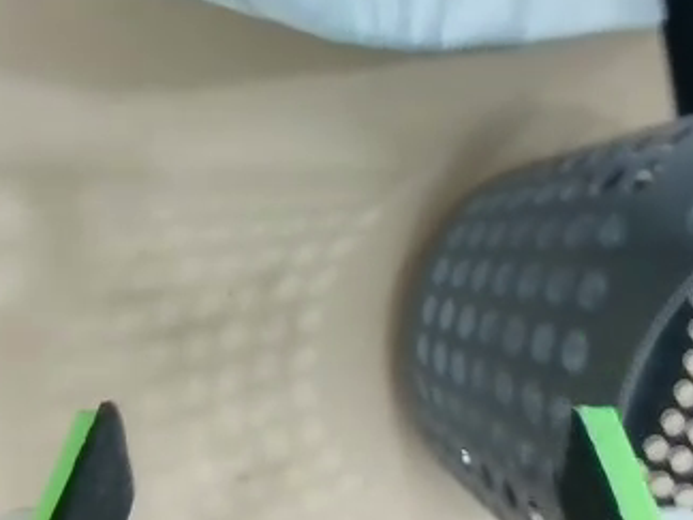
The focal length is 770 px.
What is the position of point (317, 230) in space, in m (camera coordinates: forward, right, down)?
(0.387, -0.014, -0.015)

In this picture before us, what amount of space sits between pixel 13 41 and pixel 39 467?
0.654 feet

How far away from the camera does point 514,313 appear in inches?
11.70

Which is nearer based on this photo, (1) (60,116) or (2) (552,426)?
(2) (552,426)

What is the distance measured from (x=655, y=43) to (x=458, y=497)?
0.31 metres

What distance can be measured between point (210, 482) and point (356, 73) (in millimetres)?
220

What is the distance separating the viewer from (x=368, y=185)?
1.301ft

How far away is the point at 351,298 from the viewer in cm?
39.8

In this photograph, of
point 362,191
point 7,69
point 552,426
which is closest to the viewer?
point 552,426

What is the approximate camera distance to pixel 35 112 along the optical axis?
1.079ft

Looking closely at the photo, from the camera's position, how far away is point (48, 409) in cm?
34.3

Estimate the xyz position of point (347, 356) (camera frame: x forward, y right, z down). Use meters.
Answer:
(0.400, 0.001, 0.050)

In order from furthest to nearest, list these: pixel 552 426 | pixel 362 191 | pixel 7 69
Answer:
pixel 362 191
pixel 7 69
pixel 552 426

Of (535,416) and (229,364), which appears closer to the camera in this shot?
(535,416)

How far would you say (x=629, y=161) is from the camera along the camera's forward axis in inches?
11.15

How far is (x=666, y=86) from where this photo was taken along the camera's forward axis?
1.555 ft

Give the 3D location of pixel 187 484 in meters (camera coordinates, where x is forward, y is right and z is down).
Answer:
(0.373, -0.079, 0.113)

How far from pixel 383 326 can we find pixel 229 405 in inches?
3.55

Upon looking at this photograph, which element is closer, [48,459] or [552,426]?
[552,426]

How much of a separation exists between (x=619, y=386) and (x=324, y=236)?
0.20 metres

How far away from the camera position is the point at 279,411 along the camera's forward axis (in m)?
0.39

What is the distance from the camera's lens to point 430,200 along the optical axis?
410 millimetres

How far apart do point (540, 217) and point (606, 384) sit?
104 mm
